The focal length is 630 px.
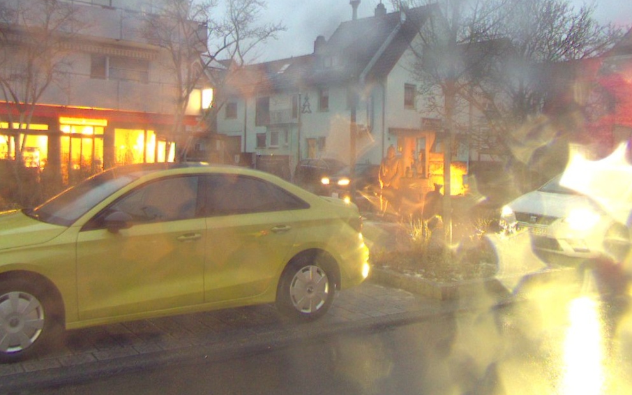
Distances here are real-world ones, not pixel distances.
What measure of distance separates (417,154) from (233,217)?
11.4m

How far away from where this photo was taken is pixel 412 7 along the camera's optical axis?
837 centimetres

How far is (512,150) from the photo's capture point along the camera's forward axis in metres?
22.6

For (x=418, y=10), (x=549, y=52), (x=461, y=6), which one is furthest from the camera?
(x=549, y=52)

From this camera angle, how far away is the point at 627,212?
9868 millimetres

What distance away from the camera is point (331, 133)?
40.1 metres

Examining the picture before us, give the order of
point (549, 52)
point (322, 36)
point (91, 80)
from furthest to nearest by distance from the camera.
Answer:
1. point (322, 36)
2. point (91, 80)
3. point (549, 52)

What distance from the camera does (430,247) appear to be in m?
9.47

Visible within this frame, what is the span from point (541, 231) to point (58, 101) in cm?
1989

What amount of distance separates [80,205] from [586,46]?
55.4 feet

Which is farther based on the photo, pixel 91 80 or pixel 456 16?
pixel 91 80

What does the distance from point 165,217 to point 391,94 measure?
33.1 metres

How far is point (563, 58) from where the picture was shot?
57.5ft

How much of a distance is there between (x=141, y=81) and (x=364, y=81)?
1573 cm

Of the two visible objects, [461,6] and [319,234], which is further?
[461,6]

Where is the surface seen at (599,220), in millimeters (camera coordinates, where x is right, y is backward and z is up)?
(4026, -9467, -293)

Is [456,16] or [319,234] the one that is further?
[456,16]

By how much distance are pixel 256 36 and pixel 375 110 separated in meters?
27.0

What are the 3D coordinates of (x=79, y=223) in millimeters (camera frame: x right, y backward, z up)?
(-1879, -4871, -197)

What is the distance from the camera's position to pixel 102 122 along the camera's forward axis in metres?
26.4

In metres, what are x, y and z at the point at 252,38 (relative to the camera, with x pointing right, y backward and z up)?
(-1.16, -11.21, 2.77)

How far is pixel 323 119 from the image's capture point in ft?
133

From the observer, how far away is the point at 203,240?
5.37 m
